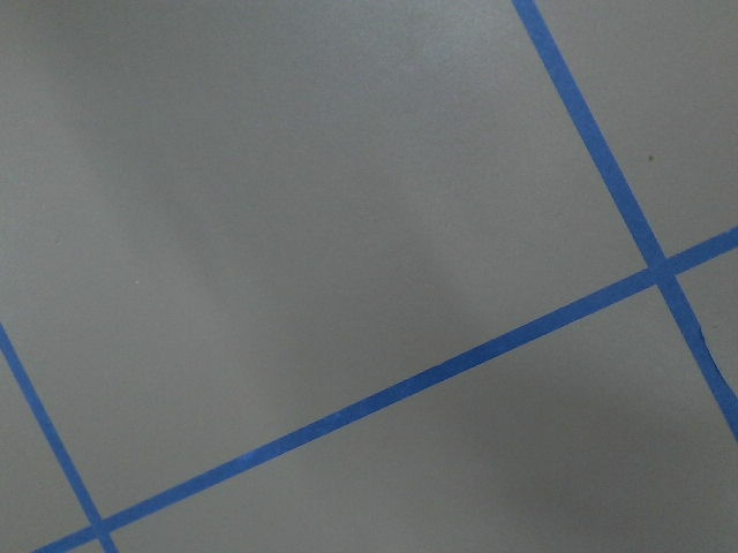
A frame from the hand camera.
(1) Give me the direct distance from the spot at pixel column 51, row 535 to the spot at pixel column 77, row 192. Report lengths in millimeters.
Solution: 241 millimeters.
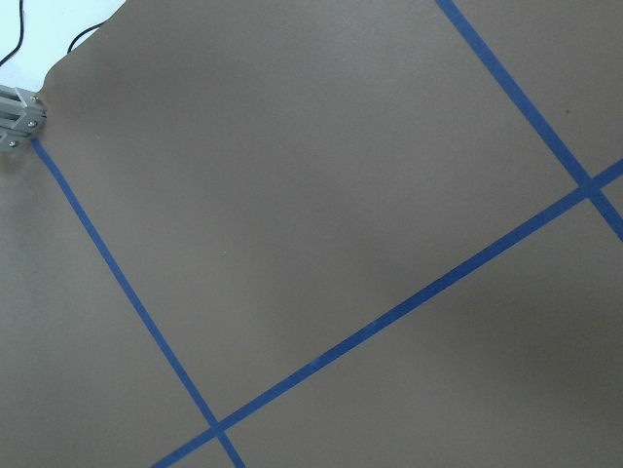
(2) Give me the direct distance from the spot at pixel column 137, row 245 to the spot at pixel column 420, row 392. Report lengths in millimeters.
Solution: 305 millimeters.
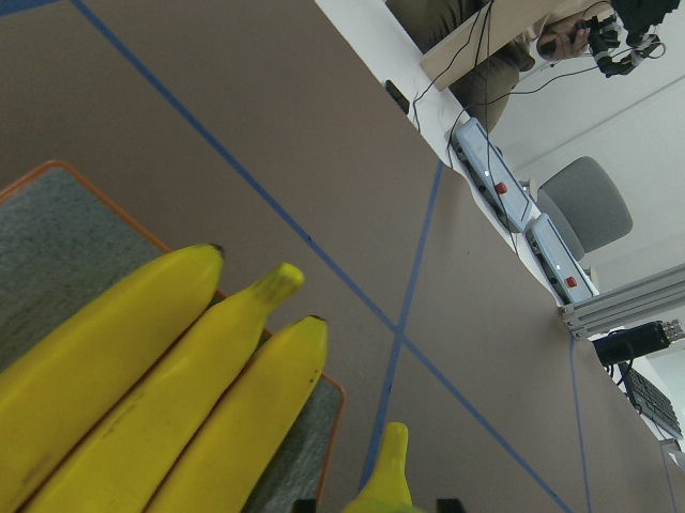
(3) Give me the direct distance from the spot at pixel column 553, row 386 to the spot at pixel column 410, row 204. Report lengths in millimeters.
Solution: 383 millimeters.
